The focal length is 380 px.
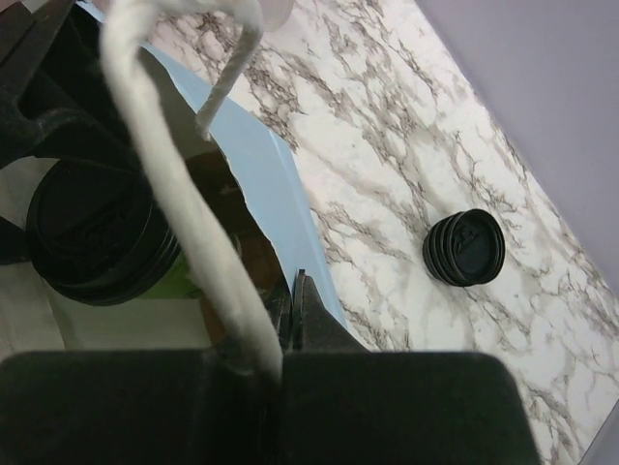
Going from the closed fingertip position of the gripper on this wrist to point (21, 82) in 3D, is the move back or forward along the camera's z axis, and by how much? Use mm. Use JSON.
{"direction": "back", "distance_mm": 68}

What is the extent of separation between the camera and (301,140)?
1.560ft

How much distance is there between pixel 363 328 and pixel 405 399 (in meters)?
0.431

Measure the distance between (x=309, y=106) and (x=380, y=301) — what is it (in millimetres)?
264

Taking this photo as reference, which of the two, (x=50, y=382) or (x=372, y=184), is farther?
(x=372, y=184)

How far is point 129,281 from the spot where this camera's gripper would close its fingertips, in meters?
0.087

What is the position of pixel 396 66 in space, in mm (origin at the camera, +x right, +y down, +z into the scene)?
(123, -247, 555)

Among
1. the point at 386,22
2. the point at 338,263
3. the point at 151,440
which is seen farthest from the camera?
the point at 386,22

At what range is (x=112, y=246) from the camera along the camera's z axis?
0.175m

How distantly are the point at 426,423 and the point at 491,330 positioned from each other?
1.783 feet

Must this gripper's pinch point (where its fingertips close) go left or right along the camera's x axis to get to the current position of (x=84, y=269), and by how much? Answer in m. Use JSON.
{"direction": "left", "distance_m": 0.100}

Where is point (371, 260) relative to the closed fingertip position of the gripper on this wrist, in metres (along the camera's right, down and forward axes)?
(0.080, 0.012, 0.322)

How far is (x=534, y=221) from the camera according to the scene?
0.579 m

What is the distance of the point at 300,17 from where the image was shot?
1.698ft

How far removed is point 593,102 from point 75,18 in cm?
58.2

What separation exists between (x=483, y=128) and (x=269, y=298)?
22.72 inches

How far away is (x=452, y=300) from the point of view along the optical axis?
0.497 metres

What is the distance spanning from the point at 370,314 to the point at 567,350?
12.61 inches

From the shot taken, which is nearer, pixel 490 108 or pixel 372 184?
pixel 372 184

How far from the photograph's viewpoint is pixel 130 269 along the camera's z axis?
0.177 meters

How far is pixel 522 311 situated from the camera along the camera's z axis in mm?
533

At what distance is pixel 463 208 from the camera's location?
21.17 inches

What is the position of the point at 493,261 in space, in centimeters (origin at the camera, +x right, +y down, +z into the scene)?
(22.9, 3.3, 47.7)

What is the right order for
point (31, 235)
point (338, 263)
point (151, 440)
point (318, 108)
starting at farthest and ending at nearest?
point (318, 108)
point (338, 263)
point (31, 235)
point (151, 440)

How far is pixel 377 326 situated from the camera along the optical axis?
0.454m

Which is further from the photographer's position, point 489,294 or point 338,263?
point 489,294

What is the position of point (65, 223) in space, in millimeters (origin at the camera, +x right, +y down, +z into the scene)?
(-121, -6, 185)
